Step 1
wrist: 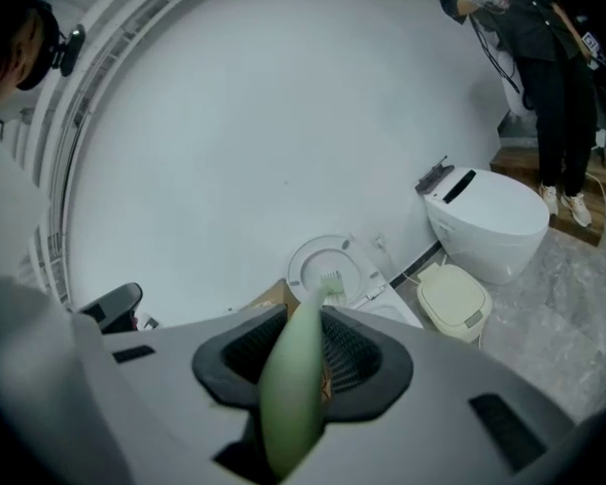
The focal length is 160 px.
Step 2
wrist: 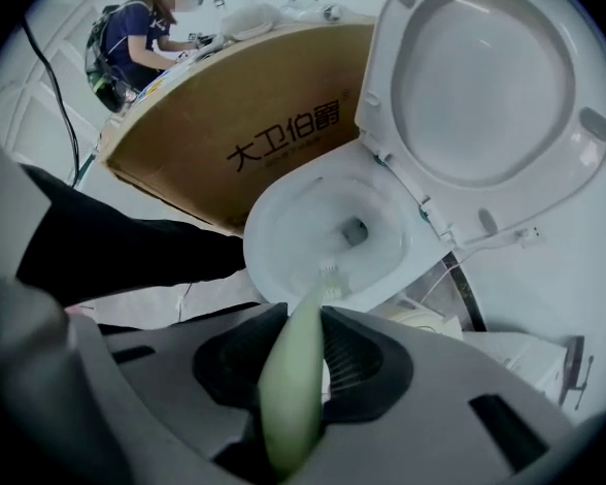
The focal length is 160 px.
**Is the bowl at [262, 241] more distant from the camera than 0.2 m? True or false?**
True.

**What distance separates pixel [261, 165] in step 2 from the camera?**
Close to 0.423 m.

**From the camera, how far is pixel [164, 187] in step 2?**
It's roughly 0.319 m from the lens.

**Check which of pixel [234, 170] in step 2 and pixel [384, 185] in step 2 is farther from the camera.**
I'd go with pixel [234, 170] in step 2.

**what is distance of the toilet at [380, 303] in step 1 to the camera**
About 0.660 m.

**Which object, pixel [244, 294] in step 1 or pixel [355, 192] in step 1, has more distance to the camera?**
I'd go with pixel [244, 294] in step 1.

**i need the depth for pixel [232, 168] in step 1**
Pixel [232, 168] in step 1 sits about 0.694 m away.

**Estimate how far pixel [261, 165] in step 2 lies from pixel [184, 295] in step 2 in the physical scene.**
About 0.874 m, straight-line.

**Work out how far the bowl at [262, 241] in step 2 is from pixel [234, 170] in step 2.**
It comes to 0.225 m.

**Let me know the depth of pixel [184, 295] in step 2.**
Roughly 0.786 m from the viewpoint.

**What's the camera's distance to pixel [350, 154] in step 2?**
Around 0.352 m.

